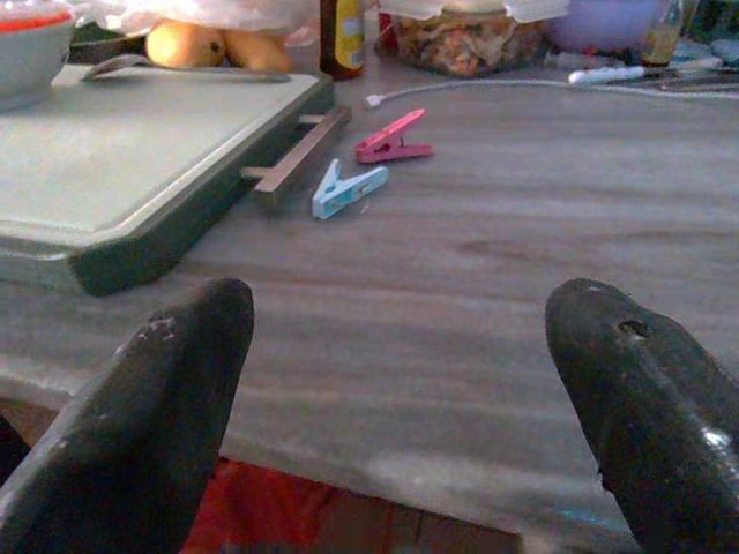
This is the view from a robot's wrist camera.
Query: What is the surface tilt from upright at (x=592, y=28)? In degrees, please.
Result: 1 deg
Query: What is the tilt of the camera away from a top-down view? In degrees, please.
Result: 52 deg
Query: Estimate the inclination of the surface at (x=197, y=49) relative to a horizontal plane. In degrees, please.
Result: 89 deg
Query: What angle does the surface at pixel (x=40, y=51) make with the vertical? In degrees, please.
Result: 25 deg
